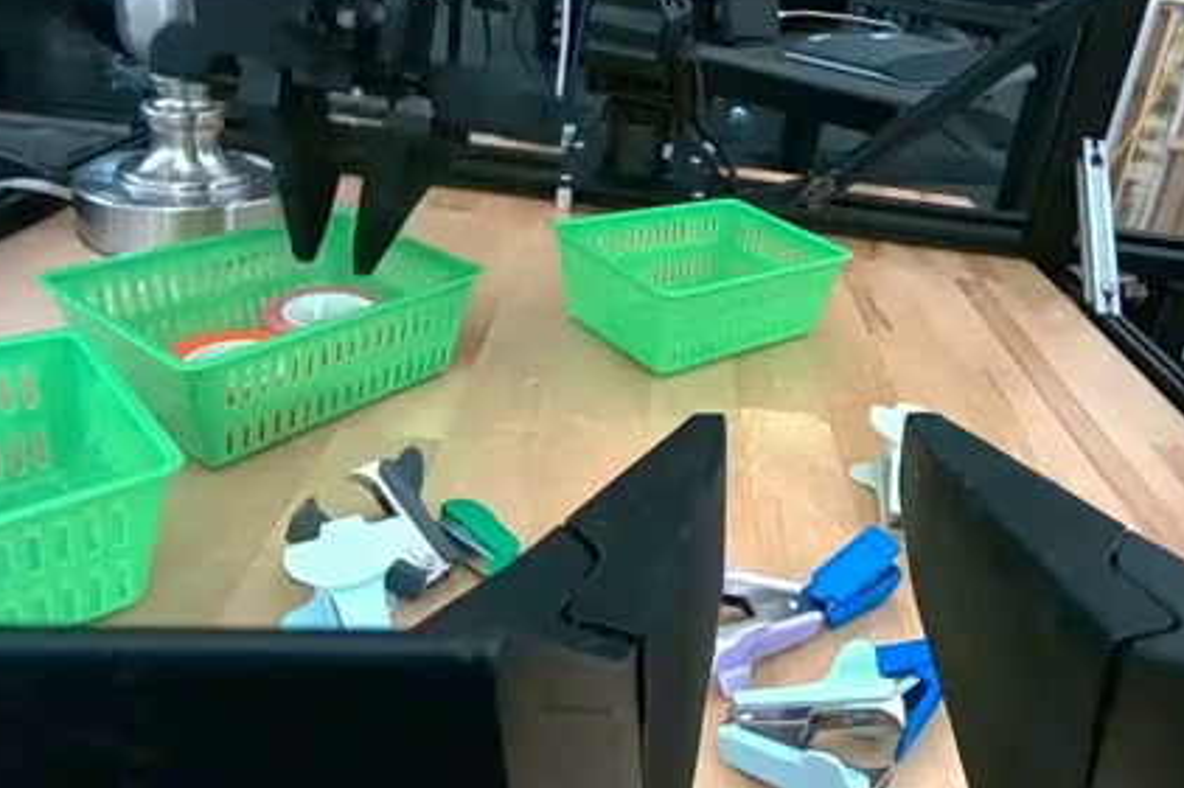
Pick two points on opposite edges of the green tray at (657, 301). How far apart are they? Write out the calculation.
Physical size ≈ 16.7 cm
Edges: (569, 303), (841, 264)
Apparent size = √((841 - 569)² + (303 - 264)²) = 275 px
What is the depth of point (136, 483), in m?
0.275
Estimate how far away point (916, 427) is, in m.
0.102
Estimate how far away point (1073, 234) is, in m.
0.769
